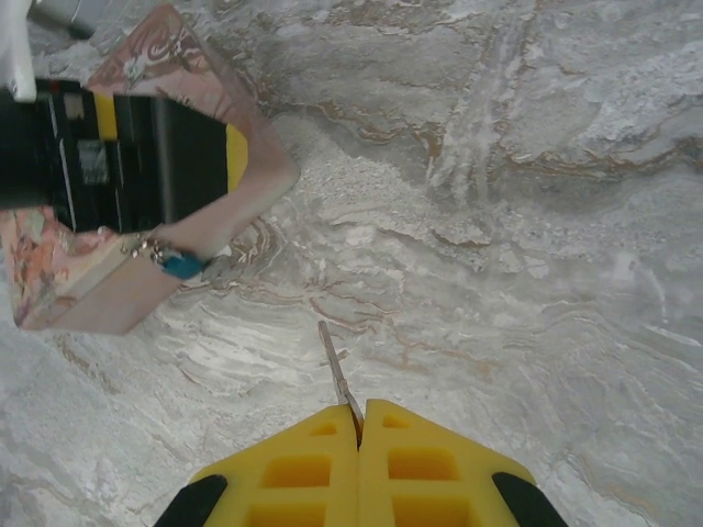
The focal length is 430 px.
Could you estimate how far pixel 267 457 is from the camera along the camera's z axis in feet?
0.232

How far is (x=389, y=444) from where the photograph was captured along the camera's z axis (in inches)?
2.86

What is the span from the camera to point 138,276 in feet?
1.076

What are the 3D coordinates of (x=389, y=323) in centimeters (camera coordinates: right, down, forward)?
(2.5, 4.2, 29.6)

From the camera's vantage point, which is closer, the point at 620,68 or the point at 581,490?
the point at 581,490

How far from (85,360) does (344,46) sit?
386mm

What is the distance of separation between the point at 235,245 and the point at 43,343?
260 millimetres

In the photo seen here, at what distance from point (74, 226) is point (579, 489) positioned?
275mm

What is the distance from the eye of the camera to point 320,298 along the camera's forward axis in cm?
32.4

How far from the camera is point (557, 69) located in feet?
0.950

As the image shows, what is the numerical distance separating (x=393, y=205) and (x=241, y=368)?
0.174m

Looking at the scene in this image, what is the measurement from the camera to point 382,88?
1.140 ft

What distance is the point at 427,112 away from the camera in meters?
0.324

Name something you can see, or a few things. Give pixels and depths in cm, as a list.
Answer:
- padlock [183,265]: 34.0 cm
- key [337,368]: 29.8 cm
- pink box [93,290]: 30.8 cm
- bench [527,253]: 26.9 cm

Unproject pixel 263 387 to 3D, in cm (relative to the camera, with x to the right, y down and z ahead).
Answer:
(-6.9, 9.4, 32.6)

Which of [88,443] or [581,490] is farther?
[88,443]

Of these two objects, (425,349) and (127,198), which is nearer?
(127,198)

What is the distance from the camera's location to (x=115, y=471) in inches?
14.41
